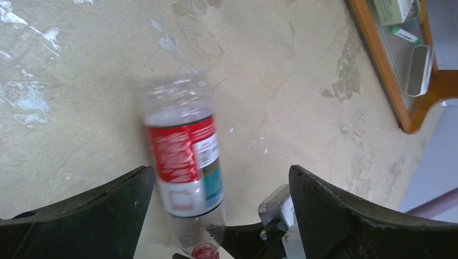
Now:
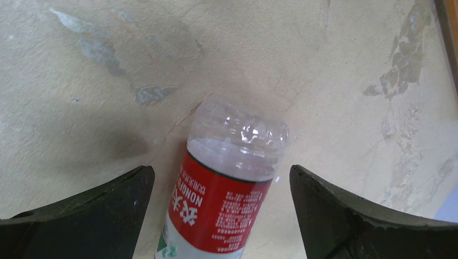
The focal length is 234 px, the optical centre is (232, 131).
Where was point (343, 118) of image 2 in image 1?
[309, 111]
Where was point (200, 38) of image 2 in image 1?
[221, 43]
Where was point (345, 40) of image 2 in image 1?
[306, 55]
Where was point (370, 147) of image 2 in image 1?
[331, 138]
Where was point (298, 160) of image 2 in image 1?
[280, 139]
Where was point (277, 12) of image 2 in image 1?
[264, 33]
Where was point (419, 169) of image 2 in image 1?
[373, 166]
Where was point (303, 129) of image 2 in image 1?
[282, 114]
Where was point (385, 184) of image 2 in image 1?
[347, 175]
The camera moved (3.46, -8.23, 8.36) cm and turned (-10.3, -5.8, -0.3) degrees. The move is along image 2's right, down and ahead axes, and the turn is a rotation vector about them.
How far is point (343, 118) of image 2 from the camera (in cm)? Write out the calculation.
Same point in image 1: (309, 111)
Lens distortion: small
Without the rotation = (309, 111) rotated by (10.3, 5.8, 0.3) degrees = (340, 66)
Shift in y = 66 - 118 = -52 px
Pixels from centre = 66 - 131 = -65 px
Depth = (focal length * move down - pixels from centre * move ahead) / shift = (234 * (-8.23) - (-65) * 8.36) / (-52) = (-1925.82 - (-543.4)) / (-52) = -1382.42 / (-52) = 26.6 cm
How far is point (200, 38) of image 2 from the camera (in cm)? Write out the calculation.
Same point in image 1: (221, 43)
Lens distortion: small
Without the rotation = (221, 43) rotated by (10.3, 5.8, 0.3) degrees = (245, -9)
Shift in y = -9 - 38 = -47 px
Pixels from centre = -9 - 131 = -140 px
Depth = (focal length * move down - pixels from centre * move ahead) / shift = (234 * (-8.23) - (-140) * 8.36) / (-47) = (-1925.82 - (-1170.4)) / (-47) = -755.42 / (-47) = 16.1 cm
